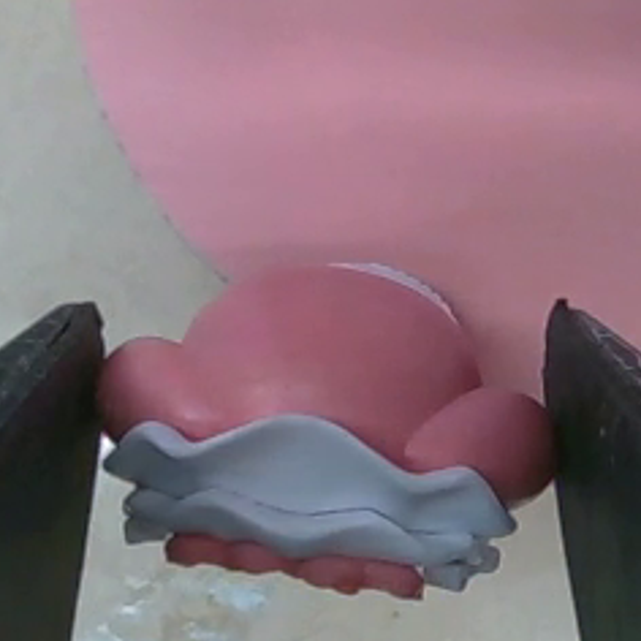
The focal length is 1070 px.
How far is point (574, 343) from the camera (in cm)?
13.3
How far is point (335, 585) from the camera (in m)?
0.123
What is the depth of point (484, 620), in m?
0.346
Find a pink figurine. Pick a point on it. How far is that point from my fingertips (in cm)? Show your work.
Where the fingertips would meet: pixel (326, 333), depth ≈ 14.9 cm
Pink figurine: pixel (319, 438), depth ≈ 11.7 cm
Forward = object depth − fingertip depth = 11.7 − 14.9 = -3.2 cm
Right of the fingertips ≈ -0.1 cm
Down from the fingertips ≈ 0.8 cm
Distance = √(forward² + right² + down²) = √((-3.2)² + (-0.1)² + 0.8²) = 3.3 cm
